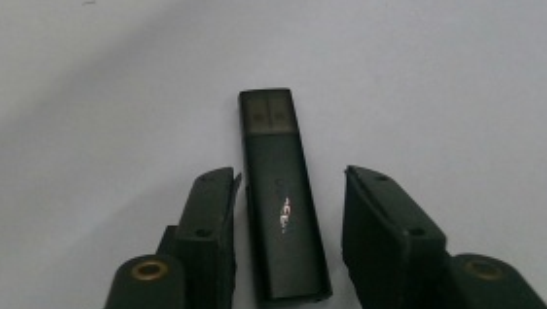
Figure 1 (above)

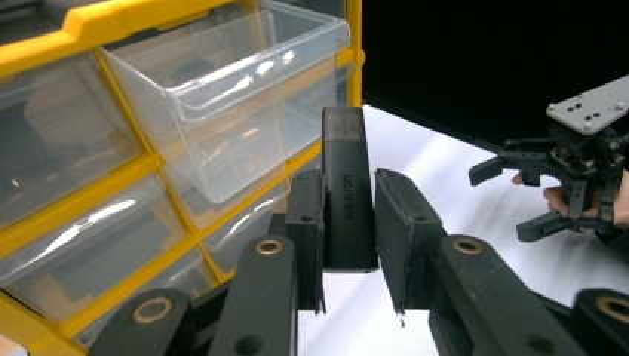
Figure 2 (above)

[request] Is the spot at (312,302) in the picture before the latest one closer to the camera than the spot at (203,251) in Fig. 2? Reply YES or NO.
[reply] YES
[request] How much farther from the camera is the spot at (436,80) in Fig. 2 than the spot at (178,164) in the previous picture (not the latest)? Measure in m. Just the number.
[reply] 1.147
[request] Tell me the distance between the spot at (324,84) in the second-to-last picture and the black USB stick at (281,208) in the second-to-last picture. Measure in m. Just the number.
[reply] 0.048
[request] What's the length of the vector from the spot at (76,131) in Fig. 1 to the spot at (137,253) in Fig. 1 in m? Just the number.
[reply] 0.042
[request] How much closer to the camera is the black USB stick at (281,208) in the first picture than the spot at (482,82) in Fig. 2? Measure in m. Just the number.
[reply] 1.036
